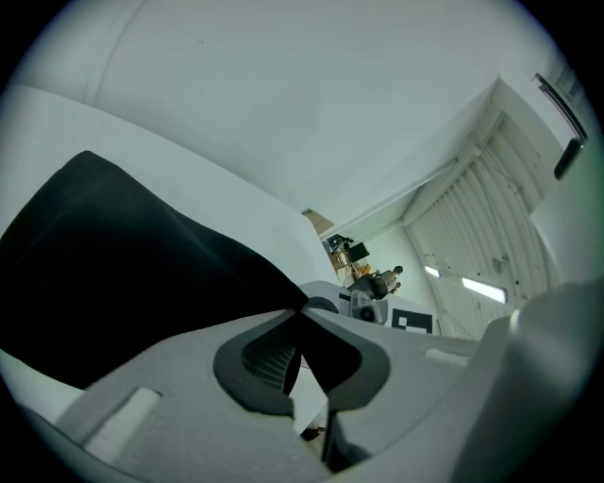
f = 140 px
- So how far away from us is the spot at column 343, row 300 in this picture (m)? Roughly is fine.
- ~0.16 metres
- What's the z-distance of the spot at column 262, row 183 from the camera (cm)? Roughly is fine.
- ~58 centimetres
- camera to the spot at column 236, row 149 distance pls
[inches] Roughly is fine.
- ~15 inches
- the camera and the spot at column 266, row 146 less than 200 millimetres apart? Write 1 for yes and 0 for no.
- 0
